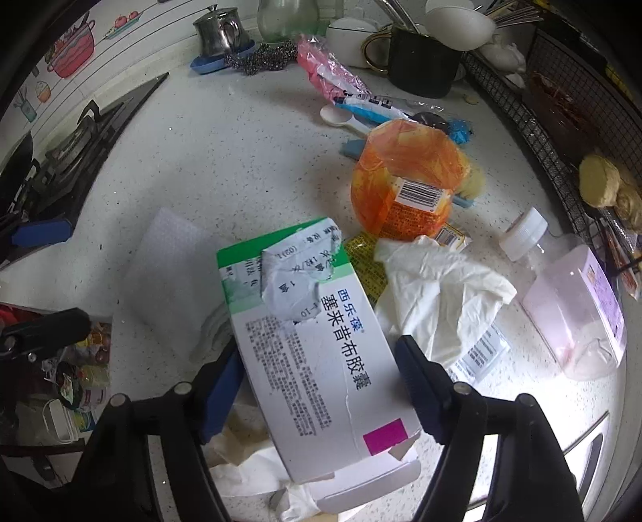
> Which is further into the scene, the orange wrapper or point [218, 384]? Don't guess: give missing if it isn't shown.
orange wrapper
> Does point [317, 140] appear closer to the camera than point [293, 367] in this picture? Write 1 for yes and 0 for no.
0
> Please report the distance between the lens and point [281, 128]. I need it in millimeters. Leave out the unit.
193
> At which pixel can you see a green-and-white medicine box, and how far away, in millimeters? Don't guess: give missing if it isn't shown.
[317, 345], 90 mm
